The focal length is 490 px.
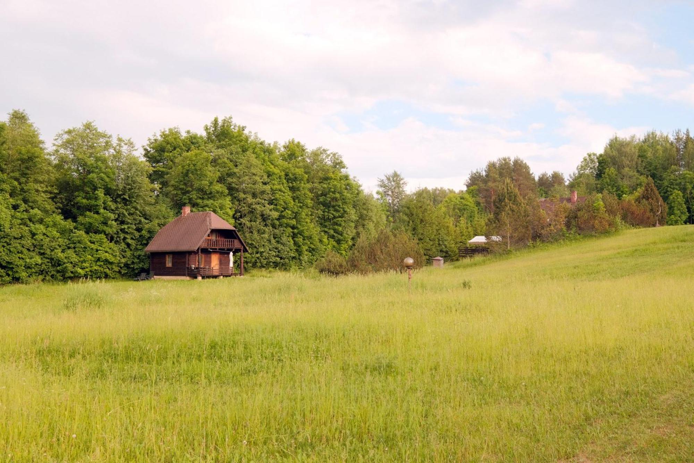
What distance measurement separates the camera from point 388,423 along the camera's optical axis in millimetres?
5801

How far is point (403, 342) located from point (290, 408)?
4265 mm

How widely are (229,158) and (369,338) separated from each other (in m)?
45.6

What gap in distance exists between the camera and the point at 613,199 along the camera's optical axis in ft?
166

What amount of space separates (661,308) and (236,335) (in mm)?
10398

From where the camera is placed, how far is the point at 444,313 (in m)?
13.3

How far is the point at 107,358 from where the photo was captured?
9.22 m

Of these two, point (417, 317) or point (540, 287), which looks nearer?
point (417, 317)

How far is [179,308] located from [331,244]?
47300 mm

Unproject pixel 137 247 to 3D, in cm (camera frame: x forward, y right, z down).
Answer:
(4409, -1885, 147)

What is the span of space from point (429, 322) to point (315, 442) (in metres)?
6.85

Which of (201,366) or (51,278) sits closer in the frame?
(201,366)

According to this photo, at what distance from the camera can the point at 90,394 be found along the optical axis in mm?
6727

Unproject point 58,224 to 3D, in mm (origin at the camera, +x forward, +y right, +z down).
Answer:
(38156, -22485, -569)

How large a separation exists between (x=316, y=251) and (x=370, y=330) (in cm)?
4894

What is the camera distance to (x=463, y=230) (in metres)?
65.2

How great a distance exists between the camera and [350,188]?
64438 mm

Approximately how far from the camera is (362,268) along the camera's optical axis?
36656 millimetres

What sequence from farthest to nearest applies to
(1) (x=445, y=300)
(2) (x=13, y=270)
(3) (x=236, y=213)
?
(3) (x=236, y=213), (2) (x=13, y=270), (1) (x=445, y=300)

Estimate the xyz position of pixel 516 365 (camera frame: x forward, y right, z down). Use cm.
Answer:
(820, 284, 224)

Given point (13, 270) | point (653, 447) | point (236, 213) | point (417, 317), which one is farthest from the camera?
point (236, 213)

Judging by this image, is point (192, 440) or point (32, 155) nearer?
point (192, 440)

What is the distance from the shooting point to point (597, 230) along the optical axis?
147ft
